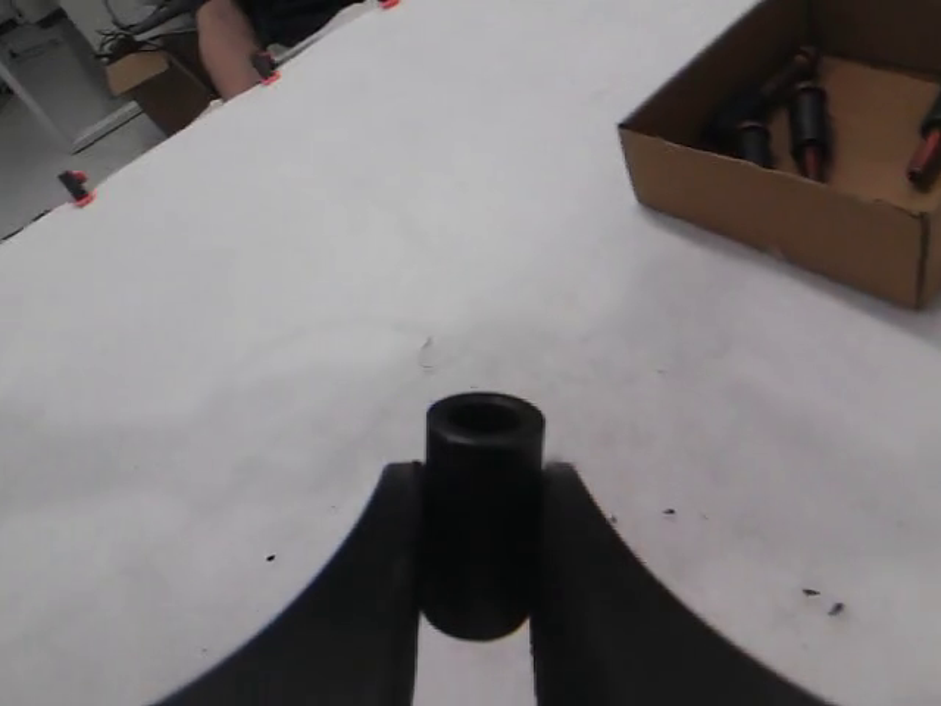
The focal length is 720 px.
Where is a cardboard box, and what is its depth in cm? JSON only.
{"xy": [860, 228], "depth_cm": 27.6}
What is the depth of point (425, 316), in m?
0.381
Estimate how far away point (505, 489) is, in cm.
10.4
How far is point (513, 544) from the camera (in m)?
0.107
